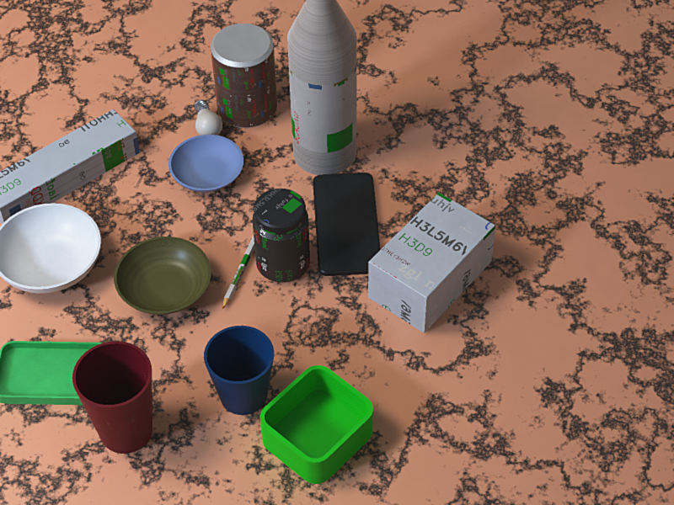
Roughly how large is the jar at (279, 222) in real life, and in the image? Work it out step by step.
Actual span ≈ 10.7 cm
Opposite edges: (277, 188), (285, 281)
Span in the image = √((285 − 277)² + (281 − 188)²) = 93 px
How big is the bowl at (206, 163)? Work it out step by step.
Actual span ≈ 8.7 cm
Opposite edges: (168, 163), (243, 163)
Span in the image = 243 − 168 = 75 px
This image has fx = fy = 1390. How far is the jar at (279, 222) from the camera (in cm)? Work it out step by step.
Distance = focal length × actual span / span in the image = 1390 × 10.7 / 93 = 159.9 cm
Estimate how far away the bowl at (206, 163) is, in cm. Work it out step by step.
Distance = focal length × actual span / span in the image = 1390 × 8.7 / 75 = 161.2 cm
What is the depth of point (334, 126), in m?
1.58
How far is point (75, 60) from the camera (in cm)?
177.2
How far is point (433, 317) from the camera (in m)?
1.50
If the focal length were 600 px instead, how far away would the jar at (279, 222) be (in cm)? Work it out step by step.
Distance = focal length × actual span / span in the image = 600 × 10.7 / 93 = 69.0 cm
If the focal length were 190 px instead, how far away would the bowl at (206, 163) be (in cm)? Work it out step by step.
Distance = focal length × actual span / span in the image = 190 × 8.7 / 75 = 22.0 cm
